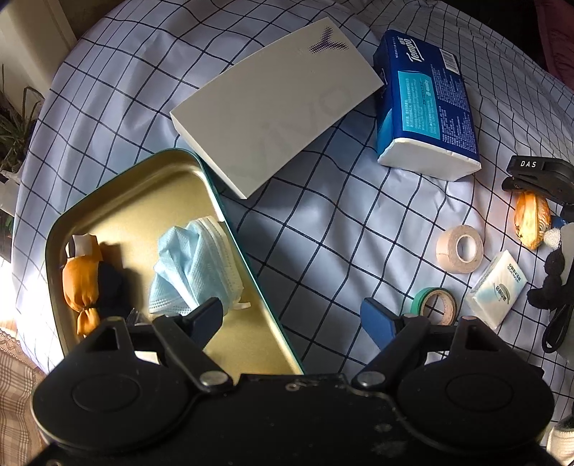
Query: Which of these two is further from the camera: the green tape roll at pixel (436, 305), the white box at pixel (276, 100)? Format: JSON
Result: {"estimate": "green tape roll"}
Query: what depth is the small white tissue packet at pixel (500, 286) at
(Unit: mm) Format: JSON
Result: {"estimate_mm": 218}
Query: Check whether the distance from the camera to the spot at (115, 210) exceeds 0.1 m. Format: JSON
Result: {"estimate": true}
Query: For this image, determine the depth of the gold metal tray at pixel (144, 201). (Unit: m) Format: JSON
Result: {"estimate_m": 0.240}
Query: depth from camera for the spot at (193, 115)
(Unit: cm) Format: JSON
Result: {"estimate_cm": 17.6}
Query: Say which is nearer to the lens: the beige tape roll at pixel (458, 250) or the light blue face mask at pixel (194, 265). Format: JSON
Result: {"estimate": "light blue face mask"}
